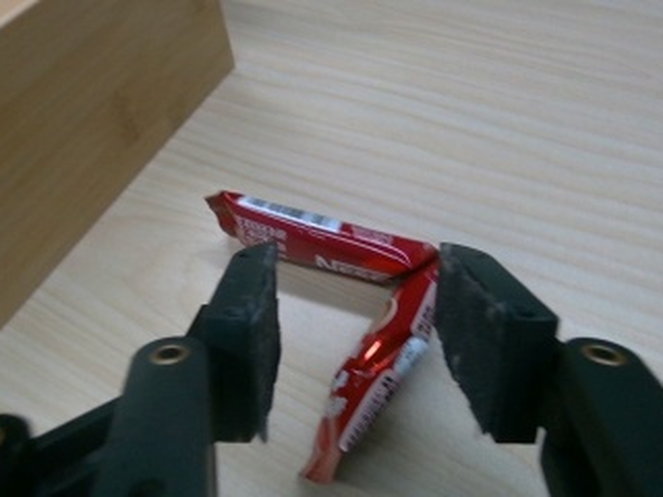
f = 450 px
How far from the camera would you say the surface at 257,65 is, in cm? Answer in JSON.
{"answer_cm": 22.4}

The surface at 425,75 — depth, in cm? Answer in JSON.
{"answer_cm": 21.6}

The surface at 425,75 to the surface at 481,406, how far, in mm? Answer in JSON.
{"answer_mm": 176}

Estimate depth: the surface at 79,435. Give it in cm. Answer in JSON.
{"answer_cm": 6.2}

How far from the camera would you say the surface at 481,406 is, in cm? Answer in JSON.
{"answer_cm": 8.0}

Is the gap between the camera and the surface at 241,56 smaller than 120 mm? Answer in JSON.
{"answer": false}

